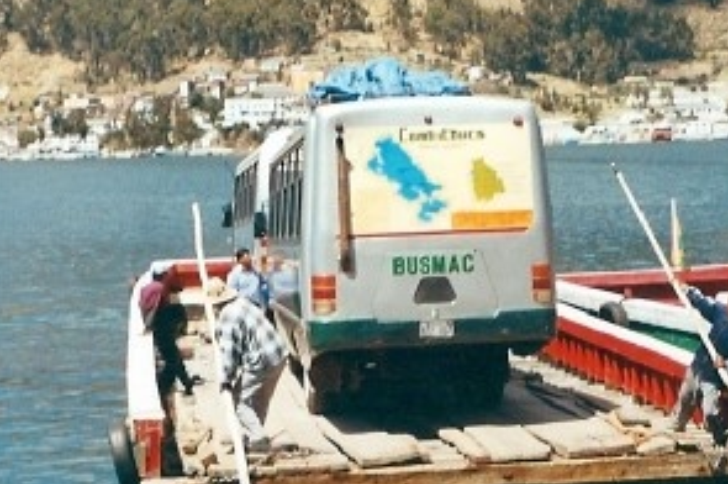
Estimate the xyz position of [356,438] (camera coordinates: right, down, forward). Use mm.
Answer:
(-71, 1914, 16576)

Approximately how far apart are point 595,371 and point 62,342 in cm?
2174

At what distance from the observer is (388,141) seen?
1671 centimetres

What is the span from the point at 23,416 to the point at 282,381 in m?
9.29

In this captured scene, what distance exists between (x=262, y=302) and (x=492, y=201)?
147 inches

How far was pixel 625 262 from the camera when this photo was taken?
59.1 m

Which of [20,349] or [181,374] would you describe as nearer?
[181,374]

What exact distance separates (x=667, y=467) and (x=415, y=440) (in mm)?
2472

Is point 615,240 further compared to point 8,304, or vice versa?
point 615,240

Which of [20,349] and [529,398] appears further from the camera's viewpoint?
[20,349]

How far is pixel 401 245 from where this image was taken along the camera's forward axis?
16670mm

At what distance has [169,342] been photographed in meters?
21.0

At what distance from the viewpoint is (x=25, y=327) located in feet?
147

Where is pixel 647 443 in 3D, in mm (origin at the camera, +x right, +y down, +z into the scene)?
(2757, 1957, 16357)

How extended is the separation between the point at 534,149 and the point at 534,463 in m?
3.16

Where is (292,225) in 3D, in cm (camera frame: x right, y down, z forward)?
(-77, -17, 1839)

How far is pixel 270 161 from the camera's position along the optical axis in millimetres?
21785

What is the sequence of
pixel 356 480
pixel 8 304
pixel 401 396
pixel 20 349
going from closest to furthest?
pixel 356 480 < pixel 401 396 < pixel 20 349 < pixel 8 304

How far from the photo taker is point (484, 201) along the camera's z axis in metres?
16.8

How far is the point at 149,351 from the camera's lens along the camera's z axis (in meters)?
20.2

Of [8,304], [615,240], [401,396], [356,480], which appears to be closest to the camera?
[356,480]

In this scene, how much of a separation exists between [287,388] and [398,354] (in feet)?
10.7

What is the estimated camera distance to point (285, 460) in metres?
16.1
